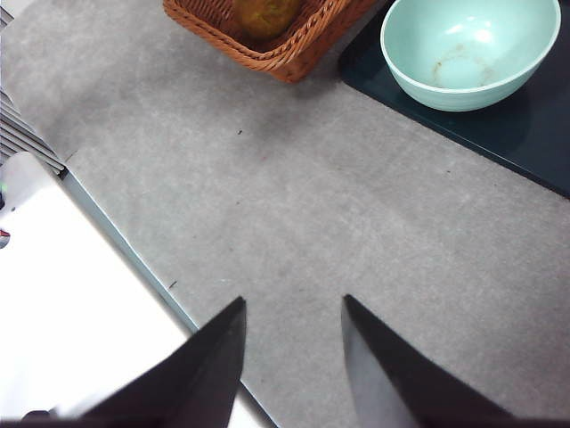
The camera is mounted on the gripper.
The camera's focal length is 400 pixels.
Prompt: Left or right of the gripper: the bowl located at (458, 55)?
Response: right

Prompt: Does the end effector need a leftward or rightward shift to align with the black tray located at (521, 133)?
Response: right

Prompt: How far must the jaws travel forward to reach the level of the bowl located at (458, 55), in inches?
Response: about 10.5 inches

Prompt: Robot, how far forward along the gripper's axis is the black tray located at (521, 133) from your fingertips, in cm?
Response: about 20.2 centimeters

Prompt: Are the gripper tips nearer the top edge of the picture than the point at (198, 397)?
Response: yes

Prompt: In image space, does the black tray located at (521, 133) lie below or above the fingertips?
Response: above

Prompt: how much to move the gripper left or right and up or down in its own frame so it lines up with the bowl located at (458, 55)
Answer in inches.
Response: right: 5.6 inches, up: 2.9 inches

